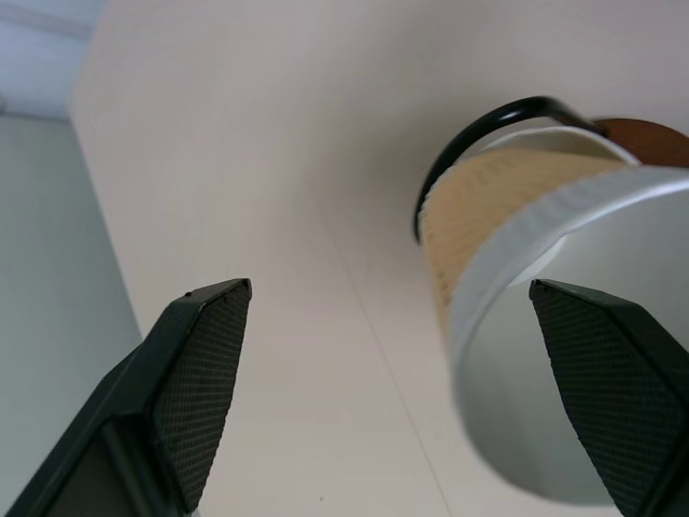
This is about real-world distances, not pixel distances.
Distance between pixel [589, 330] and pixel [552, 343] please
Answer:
Roughly 0.7 inches.
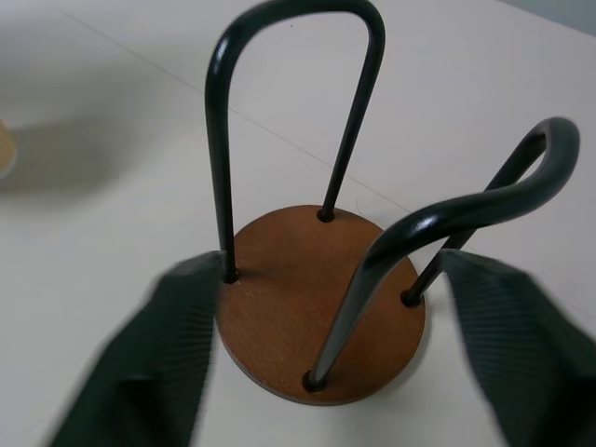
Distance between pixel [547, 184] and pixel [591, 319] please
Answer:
Roughly 7.3 inches.
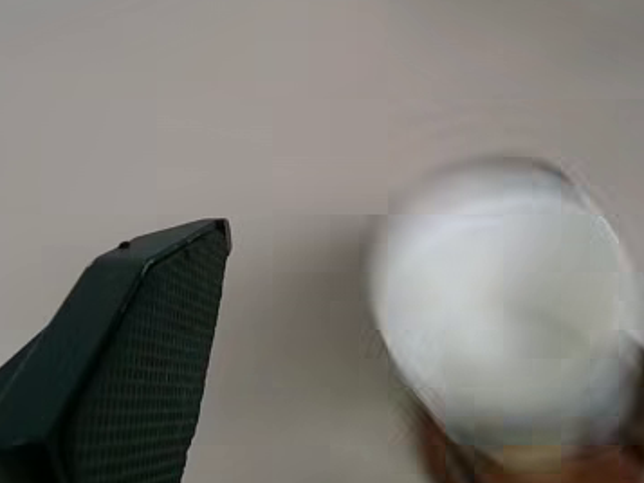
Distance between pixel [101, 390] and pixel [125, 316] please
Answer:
Roughly 0.3 inches.
